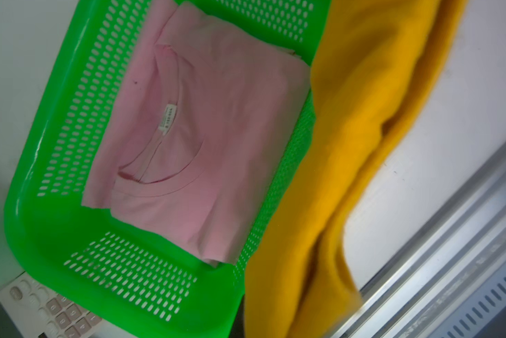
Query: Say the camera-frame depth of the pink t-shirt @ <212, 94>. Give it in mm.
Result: Roughly 289 millimeters from the viewpoint.
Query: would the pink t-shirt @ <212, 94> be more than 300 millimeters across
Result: no
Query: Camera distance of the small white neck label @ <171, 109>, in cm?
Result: Roughly 28 centimeters.
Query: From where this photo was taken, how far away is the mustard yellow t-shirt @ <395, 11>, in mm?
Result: That's 57 millimeters.
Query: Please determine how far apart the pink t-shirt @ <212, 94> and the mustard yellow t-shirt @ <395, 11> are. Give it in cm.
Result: That's roughly 26 centimeters.
